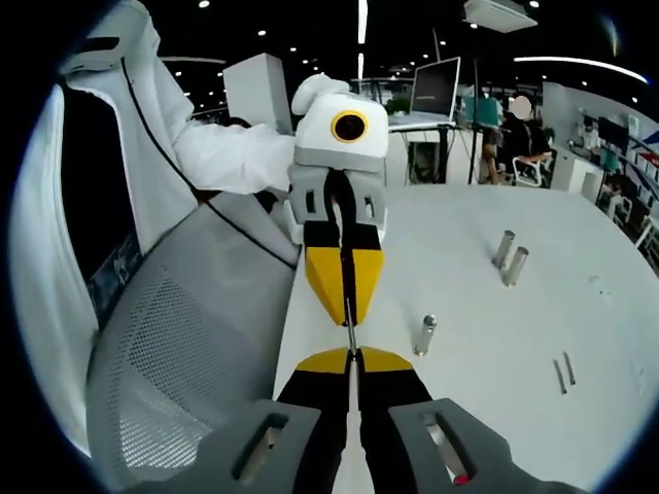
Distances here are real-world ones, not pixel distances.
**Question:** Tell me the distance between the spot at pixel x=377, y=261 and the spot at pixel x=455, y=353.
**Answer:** about 17.0 centimetres

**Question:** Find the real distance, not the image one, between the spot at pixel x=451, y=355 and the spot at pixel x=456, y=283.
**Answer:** about 11.8 centimetres

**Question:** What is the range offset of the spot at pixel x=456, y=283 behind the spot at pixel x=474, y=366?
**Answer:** about 10.2 centimetres

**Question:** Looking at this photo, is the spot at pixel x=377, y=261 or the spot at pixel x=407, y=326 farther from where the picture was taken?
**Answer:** the spot at pixel x=407, y=326

